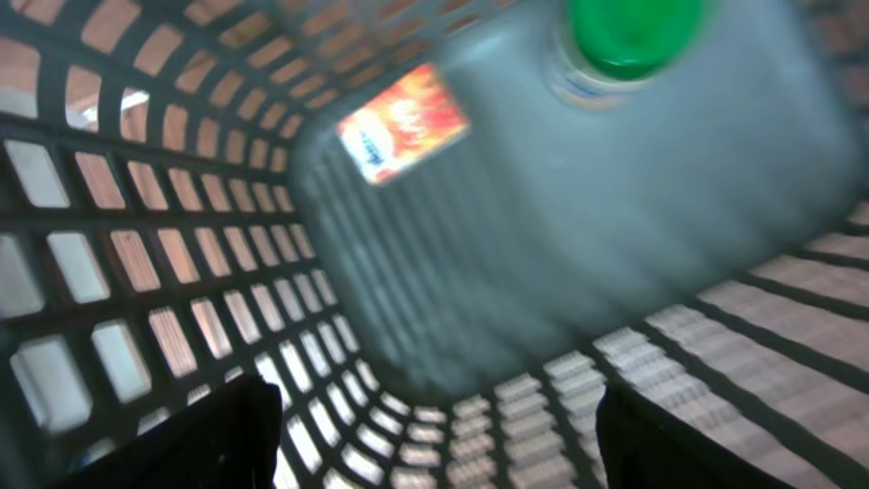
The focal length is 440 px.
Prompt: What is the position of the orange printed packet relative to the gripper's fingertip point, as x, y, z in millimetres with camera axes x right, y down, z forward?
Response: (-15, -117, 196)

